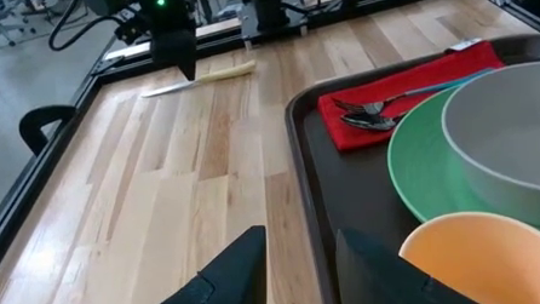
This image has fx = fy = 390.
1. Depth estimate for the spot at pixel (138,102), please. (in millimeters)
Approx. 706 mm
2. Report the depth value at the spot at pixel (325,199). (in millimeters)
Approx. 400 mm
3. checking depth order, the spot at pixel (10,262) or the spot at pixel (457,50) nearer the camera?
The spot at pixel (10,262)
